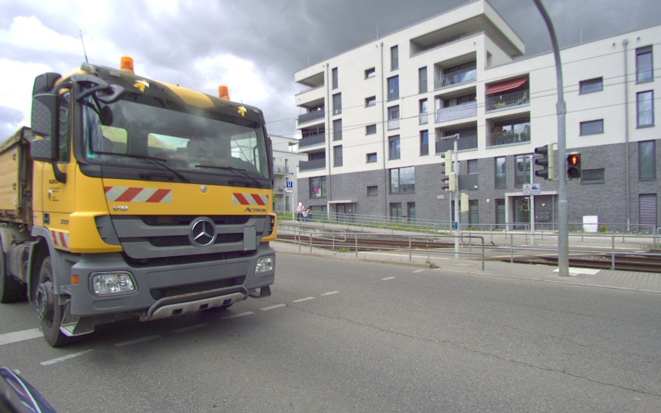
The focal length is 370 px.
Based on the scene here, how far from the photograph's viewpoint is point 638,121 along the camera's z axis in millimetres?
24735

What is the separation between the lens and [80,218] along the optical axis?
3.55 meters

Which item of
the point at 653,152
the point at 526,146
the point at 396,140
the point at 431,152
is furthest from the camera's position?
the point at 396,140

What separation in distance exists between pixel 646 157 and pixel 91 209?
31.3 metres

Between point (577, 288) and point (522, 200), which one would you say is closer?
point (577, 288)

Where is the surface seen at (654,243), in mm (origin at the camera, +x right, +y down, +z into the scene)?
(15078, 1674, 17511)

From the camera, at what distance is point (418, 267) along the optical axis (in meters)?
10.2

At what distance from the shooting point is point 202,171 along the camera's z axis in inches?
179

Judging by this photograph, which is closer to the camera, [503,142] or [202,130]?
[202,130]

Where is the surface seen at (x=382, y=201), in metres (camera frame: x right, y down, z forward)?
(5.29, -0.50, 37.90)

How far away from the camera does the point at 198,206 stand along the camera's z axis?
174 inches

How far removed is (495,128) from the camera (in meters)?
31.5

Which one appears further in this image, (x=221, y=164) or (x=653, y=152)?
(x=653, y=152)

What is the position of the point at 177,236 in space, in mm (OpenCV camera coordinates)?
(-1792, 343, 4312)

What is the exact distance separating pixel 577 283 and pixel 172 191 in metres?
7.99

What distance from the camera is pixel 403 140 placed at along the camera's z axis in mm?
36266

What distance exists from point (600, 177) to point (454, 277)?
23758 millimetres

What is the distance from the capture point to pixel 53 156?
383 centimetres

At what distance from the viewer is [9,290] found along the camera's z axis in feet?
20.9

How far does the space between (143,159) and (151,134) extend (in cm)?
43

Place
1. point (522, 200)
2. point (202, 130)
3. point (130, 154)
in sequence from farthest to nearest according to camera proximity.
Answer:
point (522, 200), point (202, 130), point (130, 154)

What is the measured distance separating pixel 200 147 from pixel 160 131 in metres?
0.93

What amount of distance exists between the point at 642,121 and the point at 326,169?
27719 millimetres
